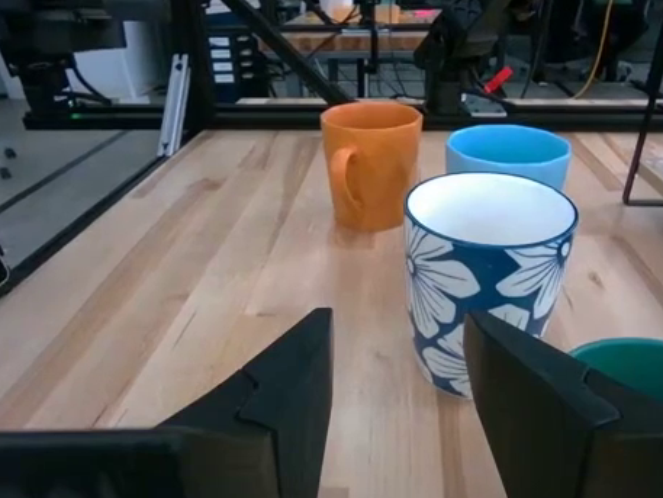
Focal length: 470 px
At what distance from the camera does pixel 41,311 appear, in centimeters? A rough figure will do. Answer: 35 cm, roughly.
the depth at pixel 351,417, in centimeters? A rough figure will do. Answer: Depth: 25 cm.
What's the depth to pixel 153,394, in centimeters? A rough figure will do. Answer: Depth: 28 cm.
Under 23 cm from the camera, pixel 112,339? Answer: No
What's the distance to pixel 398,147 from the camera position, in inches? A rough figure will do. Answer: That's 15 in.
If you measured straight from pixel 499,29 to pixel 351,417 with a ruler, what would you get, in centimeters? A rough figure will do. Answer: Roughly 53 cm.
